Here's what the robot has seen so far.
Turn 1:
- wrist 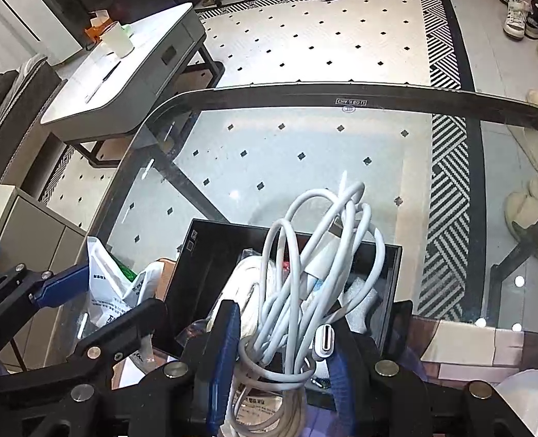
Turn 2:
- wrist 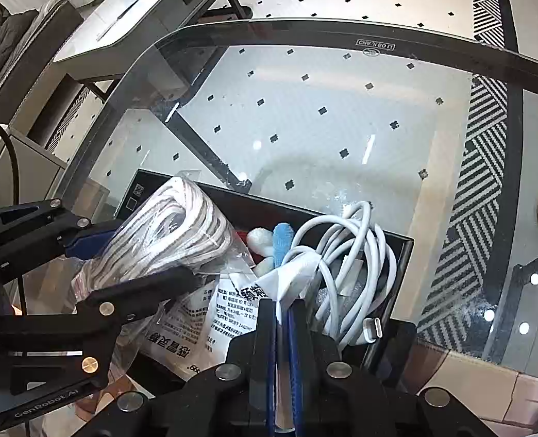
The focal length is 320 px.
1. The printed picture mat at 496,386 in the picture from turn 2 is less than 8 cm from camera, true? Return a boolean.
False
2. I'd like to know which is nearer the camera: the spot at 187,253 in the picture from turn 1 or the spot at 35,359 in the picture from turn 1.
spot at 187,253 in the picture from turn 1
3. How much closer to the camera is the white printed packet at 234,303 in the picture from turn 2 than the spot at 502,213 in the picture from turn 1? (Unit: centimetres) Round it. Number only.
49
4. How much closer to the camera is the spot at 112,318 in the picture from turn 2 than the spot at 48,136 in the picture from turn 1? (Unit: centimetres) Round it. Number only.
138
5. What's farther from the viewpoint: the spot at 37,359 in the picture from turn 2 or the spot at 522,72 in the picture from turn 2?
spot at 522,72 in the picture from turn 2
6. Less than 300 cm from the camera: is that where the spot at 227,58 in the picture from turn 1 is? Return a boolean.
True
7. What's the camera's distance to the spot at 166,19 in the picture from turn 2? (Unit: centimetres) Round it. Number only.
79
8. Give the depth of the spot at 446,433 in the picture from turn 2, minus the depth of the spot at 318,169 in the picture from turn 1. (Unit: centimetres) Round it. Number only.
-82
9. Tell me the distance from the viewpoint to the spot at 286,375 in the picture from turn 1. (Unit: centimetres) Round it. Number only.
10
